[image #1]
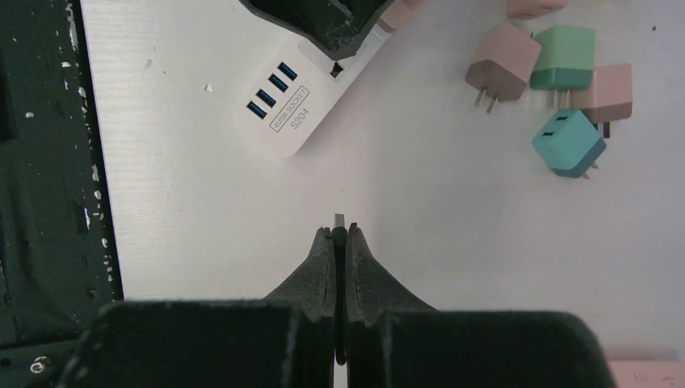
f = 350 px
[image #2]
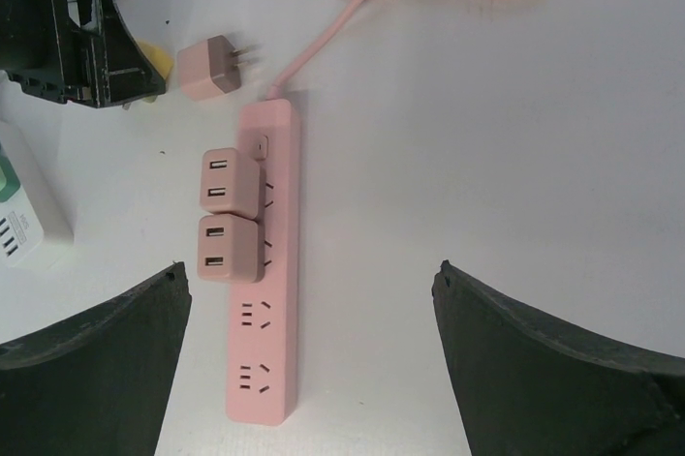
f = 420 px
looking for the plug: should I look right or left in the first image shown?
right
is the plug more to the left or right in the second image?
left
